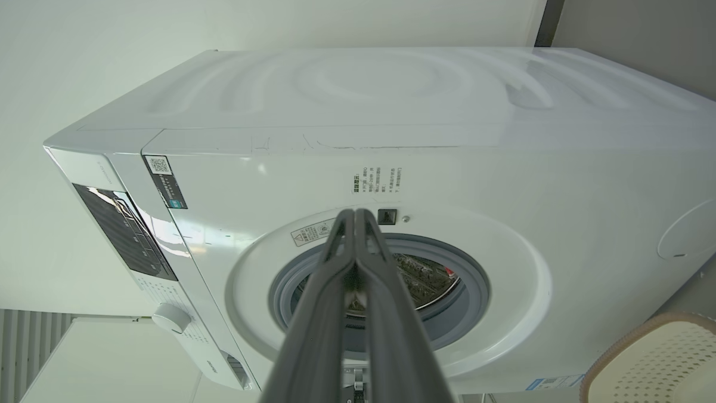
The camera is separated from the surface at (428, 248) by 14.9 inches.
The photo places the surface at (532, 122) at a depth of 12.6 inches.
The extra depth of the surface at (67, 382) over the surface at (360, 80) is 26.6 inches.
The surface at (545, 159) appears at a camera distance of 11.2 inches.
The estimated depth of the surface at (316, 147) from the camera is 10.8 inches.
